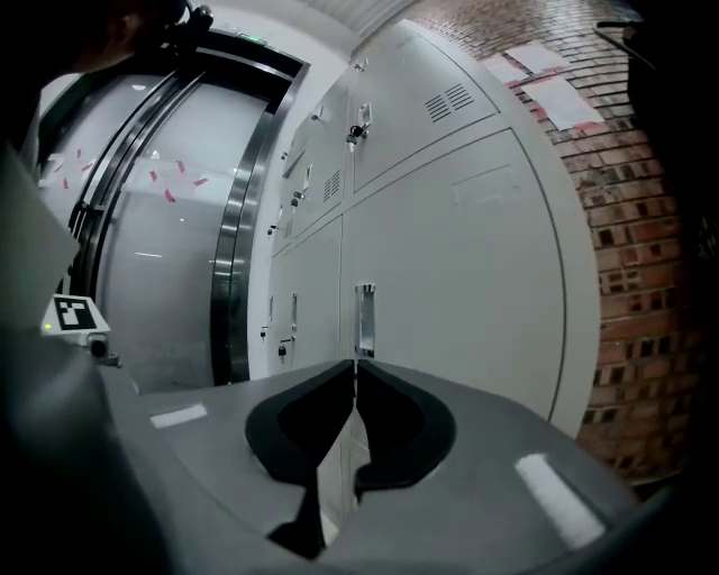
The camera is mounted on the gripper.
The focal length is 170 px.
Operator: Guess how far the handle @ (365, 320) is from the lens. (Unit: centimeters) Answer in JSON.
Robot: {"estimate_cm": 24.8}
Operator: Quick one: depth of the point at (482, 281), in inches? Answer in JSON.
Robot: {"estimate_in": 5.4}
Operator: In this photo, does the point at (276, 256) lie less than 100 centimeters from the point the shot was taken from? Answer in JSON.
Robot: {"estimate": true}
